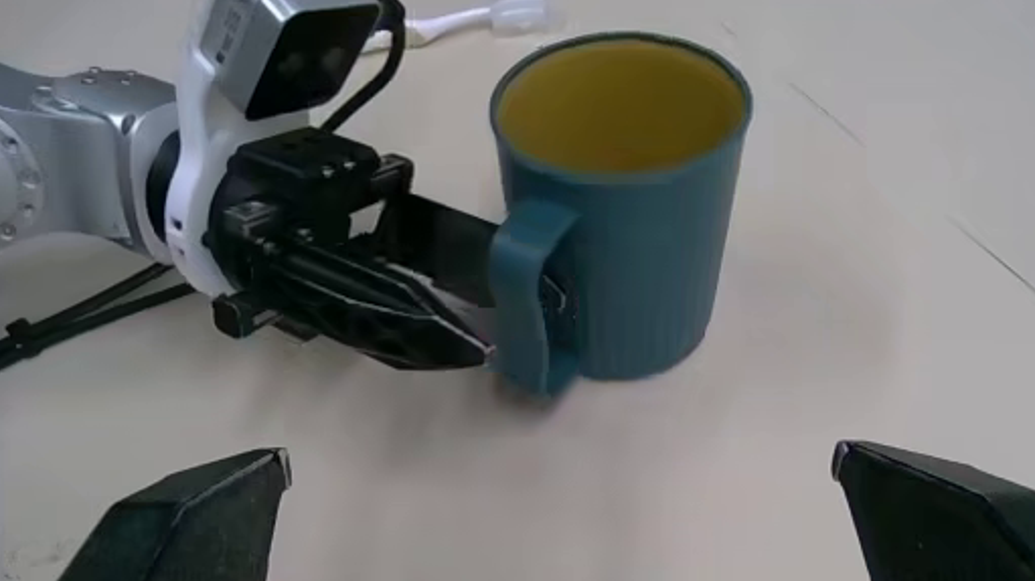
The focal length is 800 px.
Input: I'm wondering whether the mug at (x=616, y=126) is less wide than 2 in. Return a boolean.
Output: false
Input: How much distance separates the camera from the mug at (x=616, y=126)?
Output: 10.6 in
